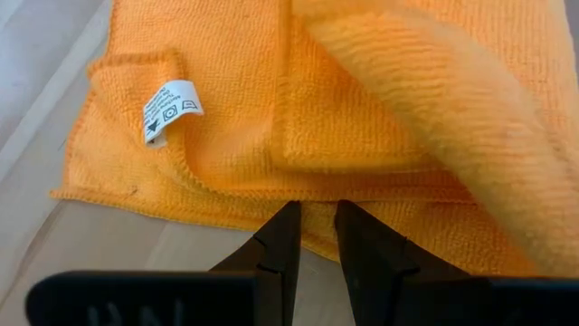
In my own camera frame, to point at the orange towel at 380,118 I have to go up.
For alignment with the orange towel at 380,118, the direction of travel is right.
The range from the camera to the orange towel at 380,118 is 95 mm.
